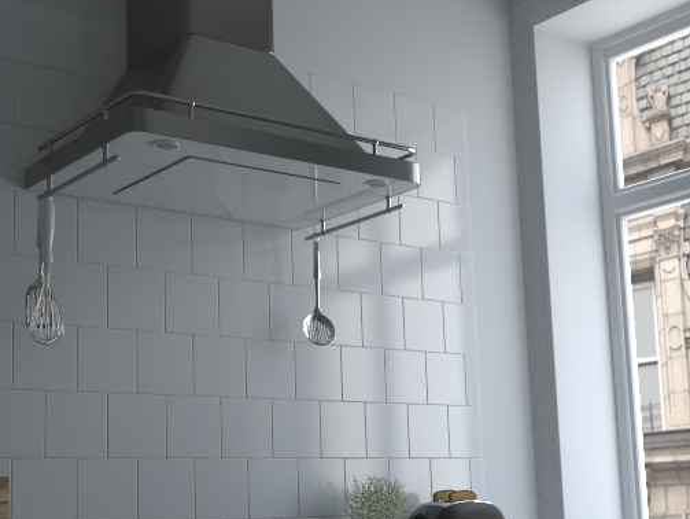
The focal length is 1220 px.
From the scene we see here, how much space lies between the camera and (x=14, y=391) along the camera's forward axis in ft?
9.79

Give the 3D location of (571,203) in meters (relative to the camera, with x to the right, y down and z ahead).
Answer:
(0.79, -0.19, 4.24)

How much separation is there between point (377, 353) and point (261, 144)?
1.04m

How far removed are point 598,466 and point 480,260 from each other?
0.81m

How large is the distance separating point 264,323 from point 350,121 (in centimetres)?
74

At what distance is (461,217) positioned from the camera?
4022 millimetres

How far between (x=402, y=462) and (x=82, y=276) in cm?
114

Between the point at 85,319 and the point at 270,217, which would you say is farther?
the point at 270,217

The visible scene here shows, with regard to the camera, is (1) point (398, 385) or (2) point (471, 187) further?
(2) point (471, 187)

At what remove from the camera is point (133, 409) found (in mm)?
3166

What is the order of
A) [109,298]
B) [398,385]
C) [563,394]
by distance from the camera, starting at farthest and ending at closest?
[563,394]
[398,385]
[109,298]

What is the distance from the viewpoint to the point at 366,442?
11.8 feet

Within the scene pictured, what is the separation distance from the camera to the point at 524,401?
404cm

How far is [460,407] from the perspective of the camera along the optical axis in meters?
3.86

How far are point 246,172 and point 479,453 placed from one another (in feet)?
4.54

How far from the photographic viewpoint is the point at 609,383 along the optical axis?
4190mm

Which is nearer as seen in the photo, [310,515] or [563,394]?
[310,515]

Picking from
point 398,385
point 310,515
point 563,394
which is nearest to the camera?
point 310,515

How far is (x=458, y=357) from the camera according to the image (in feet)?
12.8

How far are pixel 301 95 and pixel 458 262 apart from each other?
101 centimetres

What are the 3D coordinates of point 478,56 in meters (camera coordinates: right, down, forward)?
(0.46, -0.70, 4.22)

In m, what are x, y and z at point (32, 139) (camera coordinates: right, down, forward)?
(-0.79, -0.30, 3.14)

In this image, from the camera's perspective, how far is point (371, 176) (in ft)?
10.1
